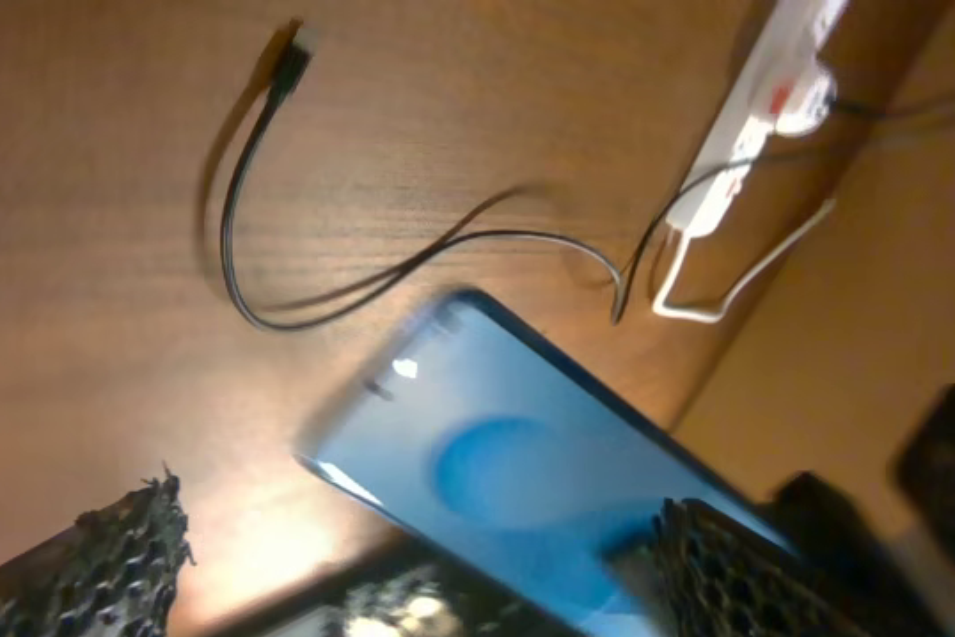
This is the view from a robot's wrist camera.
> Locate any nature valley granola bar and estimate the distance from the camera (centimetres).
Not found.
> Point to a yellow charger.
Not in view.
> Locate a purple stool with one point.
No purple stool in this image.
